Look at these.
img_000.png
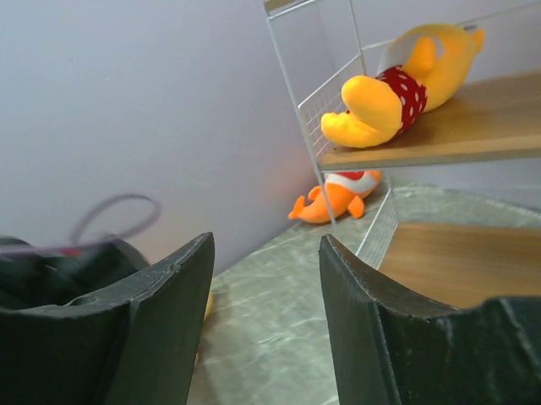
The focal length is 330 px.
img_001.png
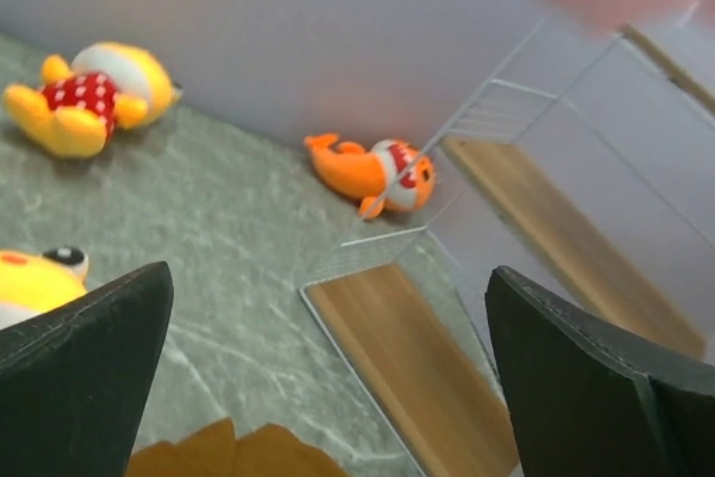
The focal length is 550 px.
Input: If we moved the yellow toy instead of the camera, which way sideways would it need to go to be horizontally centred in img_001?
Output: Right
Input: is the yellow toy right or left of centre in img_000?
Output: Right
